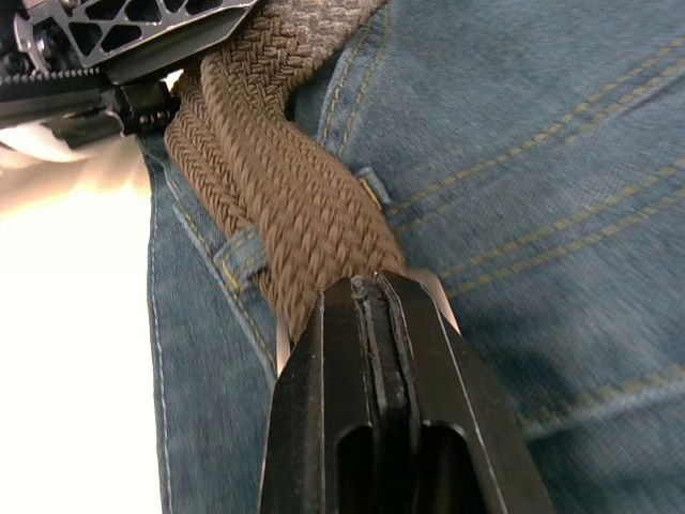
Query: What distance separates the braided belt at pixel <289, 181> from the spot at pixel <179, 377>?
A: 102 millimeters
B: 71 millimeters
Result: B: 71 millimeters
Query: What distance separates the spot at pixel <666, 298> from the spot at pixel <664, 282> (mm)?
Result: 4 millimeters
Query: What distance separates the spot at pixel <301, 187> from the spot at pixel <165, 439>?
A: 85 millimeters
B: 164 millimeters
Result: A: 85 millimeters
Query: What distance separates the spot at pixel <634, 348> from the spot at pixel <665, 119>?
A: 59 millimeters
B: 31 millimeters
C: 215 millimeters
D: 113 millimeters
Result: A: 59 millimeters
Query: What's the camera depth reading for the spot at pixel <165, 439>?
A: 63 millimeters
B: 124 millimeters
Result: B: 124 millimeters
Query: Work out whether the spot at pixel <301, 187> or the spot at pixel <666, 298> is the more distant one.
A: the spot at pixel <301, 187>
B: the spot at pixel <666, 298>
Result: A: the spot at pixel <301, 187>
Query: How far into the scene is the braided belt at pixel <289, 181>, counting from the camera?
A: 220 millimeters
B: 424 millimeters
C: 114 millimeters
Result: C: 114 millimeters
